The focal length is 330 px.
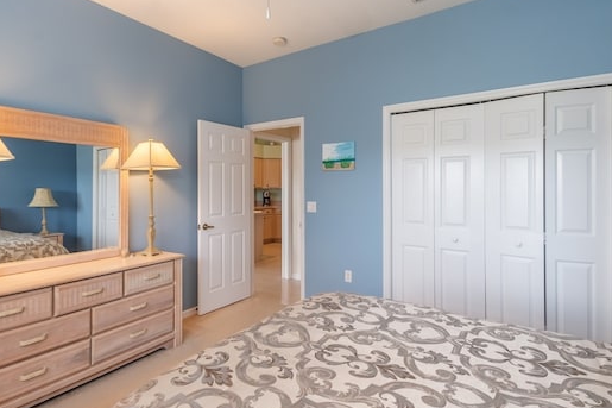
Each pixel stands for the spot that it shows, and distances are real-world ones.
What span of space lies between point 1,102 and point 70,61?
0.58 metres

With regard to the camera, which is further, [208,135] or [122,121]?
[208,135]

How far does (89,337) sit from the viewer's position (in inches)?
83.5

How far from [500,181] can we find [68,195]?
3331 millimetres

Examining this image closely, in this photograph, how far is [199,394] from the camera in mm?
1056

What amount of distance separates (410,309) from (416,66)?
217 centimetres

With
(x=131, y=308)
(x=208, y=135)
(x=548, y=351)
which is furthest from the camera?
(x=208, y=135)

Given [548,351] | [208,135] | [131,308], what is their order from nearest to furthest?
[548,351] < [131,308] < [208,135]

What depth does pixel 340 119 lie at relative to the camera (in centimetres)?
339

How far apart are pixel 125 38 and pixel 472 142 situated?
3.06 metres

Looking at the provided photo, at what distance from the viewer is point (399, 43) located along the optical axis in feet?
10.1

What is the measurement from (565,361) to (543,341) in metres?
0.16

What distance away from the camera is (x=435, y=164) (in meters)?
2.99

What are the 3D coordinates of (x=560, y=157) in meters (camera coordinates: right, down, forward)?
(1.81, -0.34, 2.53)

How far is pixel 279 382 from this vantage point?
1141 mm

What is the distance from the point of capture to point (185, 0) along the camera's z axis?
252 centimetres

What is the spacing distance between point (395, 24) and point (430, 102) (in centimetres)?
83

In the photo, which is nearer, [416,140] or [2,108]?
[2,108]

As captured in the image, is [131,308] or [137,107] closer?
[131,308]

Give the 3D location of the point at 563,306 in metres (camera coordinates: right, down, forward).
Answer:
(1.83, 0.72, 2.59)

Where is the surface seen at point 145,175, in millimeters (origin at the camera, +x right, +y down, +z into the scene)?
(-1480, -265, 2962)

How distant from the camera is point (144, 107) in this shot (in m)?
2.90

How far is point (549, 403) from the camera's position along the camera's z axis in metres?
1.08
